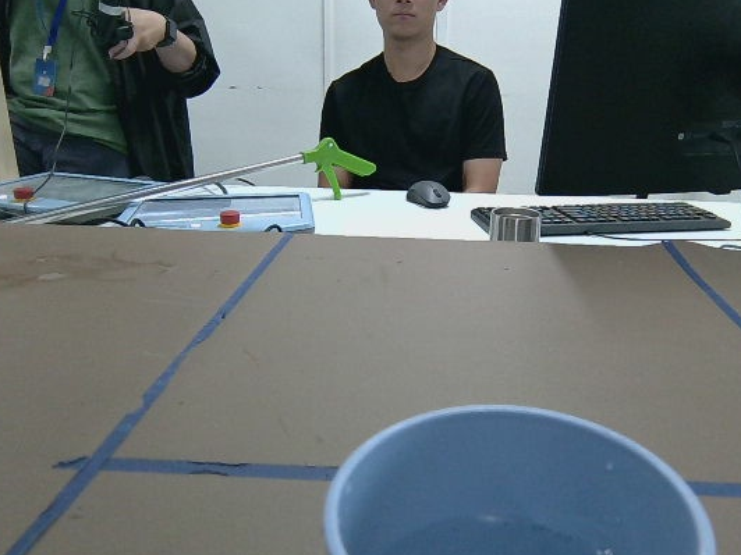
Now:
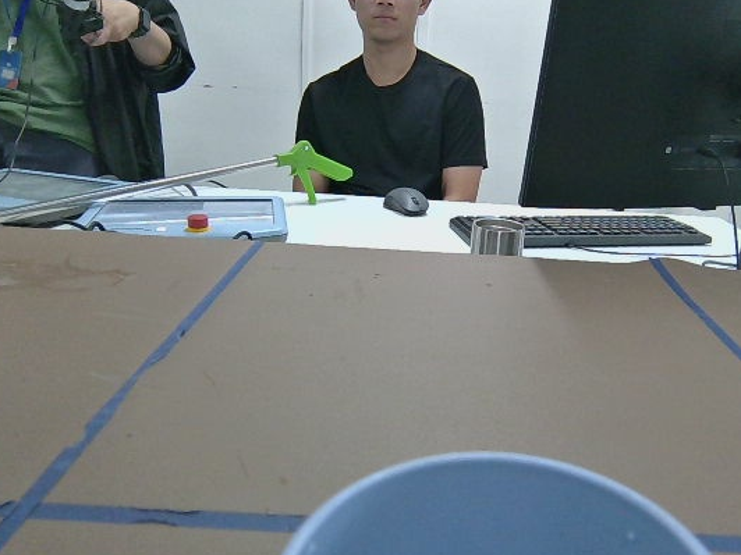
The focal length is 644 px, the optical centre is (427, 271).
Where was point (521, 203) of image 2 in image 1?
[538, 192]
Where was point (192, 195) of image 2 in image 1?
[223, 193]
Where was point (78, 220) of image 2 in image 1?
[119, 218]
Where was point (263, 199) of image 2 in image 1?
[291, 195]
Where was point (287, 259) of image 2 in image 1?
[316, 249]
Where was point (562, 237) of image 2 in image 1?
[580, 225]
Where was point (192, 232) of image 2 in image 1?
[225, 228]
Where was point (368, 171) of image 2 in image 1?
[391, 166]
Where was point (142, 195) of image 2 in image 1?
[176, 194]
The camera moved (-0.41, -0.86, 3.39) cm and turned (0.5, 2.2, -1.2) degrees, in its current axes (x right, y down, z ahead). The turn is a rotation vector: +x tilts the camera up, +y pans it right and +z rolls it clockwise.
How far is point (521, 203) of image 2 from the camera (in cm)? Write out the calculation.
Match in image 1: (538, 192)
Lens distortion: small
Corrected for the turn = (538, 192) rotated by (-0.5, -2.2, 1.2) degrees = (514, 200)
Disparity in x = 514 − 521 = -7 px, too small to triangulate
Depth by eye ≈ 72.4 cm
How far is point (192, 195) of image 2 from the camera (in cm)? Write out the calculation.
Match in image 1: (223, 193)
Lens distortion: small
Corrected for the turn = (223, 193) rotated by (-0.5, -2.2, 1.2) degrees = (197, 193)
Disparity in x = 197 − 192 = 5 px, too small to triangulate
Depth by eye ≈ 114.5 cm
